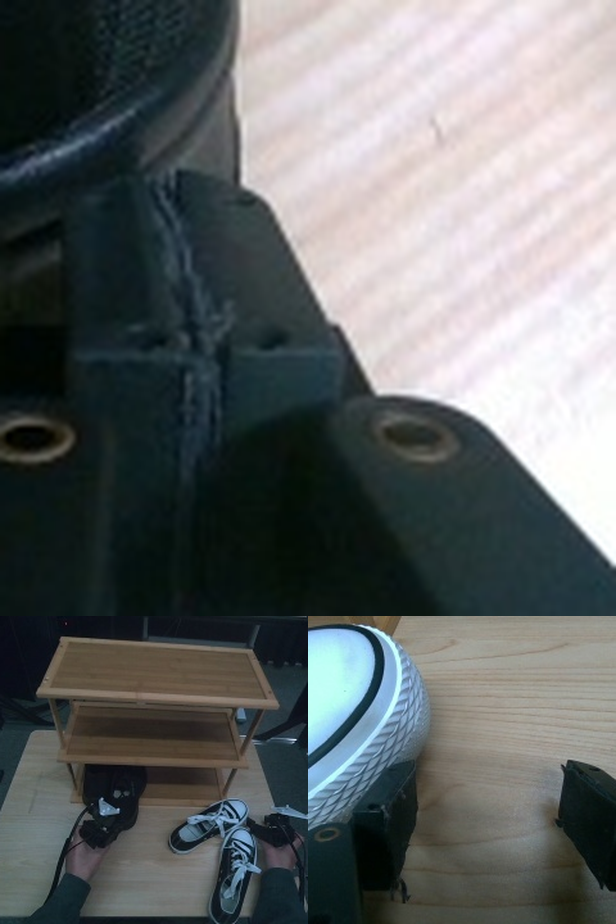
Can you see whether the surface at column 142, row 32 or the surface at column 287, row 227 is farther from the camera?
the surface at column 287, row 227
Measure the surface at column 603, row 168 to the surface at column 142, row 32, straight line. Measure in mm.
102 millimeters
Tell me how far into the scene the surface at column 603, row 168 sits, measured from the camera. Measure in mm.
182 millimeters
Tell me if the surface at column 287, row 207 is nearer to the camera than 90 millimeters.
no
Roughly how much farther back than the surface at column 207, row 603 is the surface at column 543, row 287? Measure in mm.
84 millimeters
